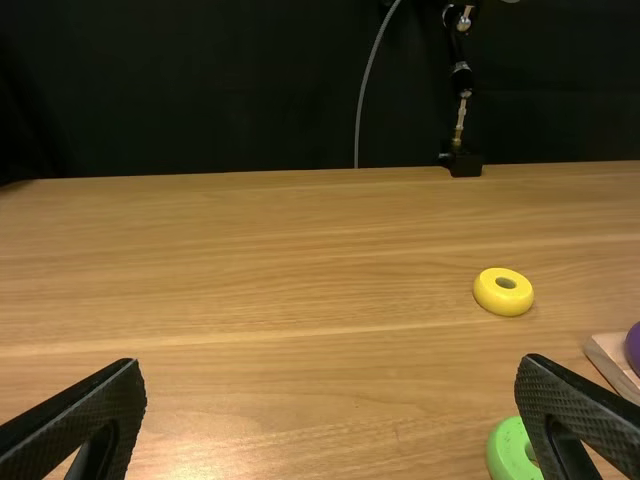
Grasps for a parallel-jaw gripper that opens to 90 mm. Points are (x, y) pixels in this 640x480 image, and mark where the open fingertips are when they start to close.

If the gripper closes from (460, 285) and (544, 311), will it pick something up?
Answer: Yes

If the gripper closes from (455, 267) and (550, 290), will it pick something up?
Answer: No

